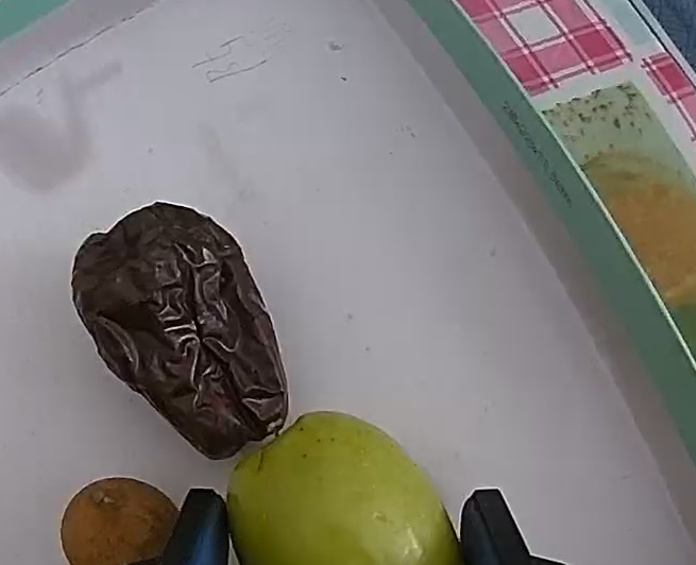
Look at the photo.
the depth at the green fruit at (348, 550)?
The camera is 9.9 centimeters from the green fruit at (348, 550).

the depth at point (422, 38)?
The camera is 16.1 centimeters from point (422, 38).

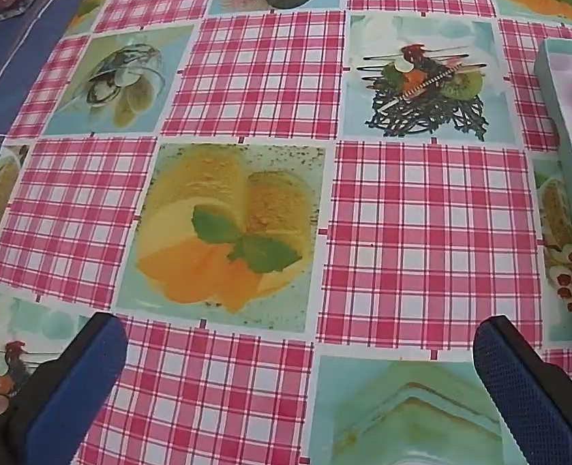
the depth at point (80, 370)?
The camera is 8.2 centimeters from point (80, 370).

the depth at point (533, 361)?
The camera is 7.9 centimeters from point (533, 361).

